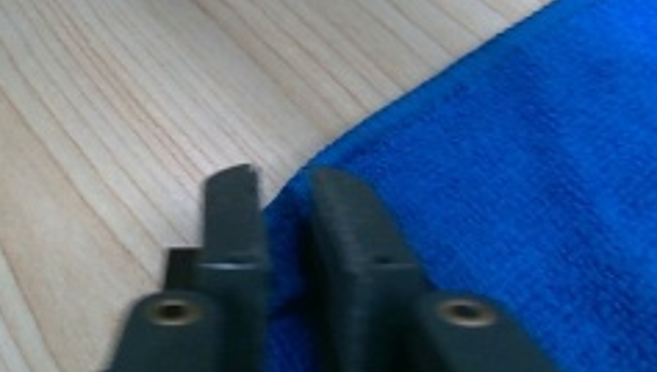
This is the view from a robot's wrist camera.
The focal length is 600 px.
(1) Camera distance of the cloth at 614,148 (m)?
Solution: Measured from the camera, the cloth at 614,148 is 0.133 metres away.
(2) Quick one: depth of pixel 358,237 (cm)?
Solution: Pixel 358,237 lies at roughly 8.1 centimetres from the camera.
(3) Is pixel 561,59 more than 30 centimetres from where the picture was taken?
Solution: No.
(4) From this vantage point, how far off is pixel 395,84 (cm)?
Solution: Relative to the camera, pixel 395,84 sits at a depth of 13.7 centimetres.
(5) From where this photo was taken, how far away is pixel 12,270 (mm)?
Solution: In this image, the depth of pixel 12,270 is roughly 108 millimetres.
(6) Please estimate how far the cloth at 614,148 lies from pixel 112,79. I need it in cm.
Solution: Measured point to point, the cloth at 614,148 and pixel 112,79 are 10.7 centimetres apart.
